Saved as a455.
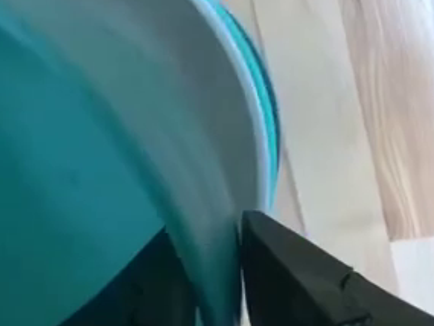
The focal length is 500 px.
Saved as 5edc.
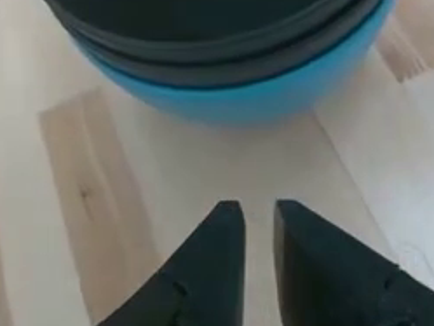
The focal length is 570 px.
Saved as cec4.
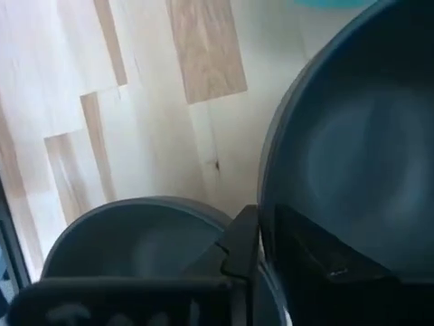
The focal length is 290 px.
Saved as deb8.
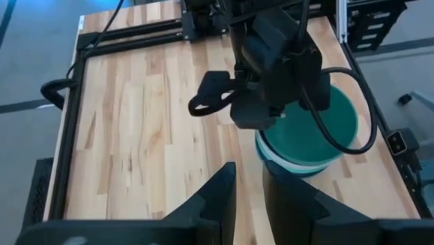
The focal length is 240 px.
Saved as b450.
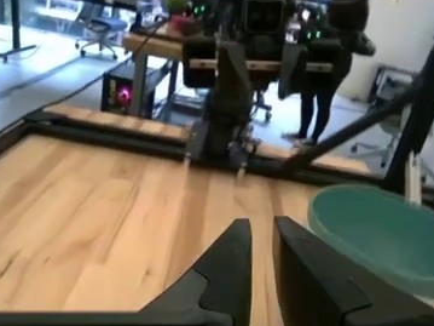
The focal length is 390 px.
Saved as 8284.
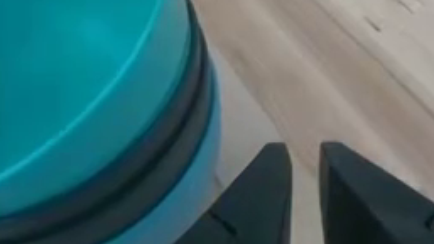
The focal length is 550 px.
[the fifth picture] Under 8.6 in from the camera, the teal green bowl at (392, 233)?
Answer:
No.
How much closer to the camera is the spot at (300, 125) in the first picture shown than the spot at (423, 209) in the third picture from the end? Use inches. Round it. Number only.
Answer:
6
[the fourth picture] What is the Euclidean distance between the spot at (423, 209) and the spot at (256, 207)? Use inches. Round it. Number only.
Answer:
13
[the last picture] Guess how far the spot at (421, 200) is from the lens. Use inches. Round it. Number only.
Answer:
3
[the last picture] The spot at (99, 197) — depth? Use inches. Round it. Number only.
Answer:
8
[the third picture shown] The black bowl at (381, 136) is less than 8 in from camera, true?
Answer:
Yes.
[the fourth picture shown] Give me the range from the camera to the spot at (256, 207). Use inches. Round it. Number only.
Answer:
19
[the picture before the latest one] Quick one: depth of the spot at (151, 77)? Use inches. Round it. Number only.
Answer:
108
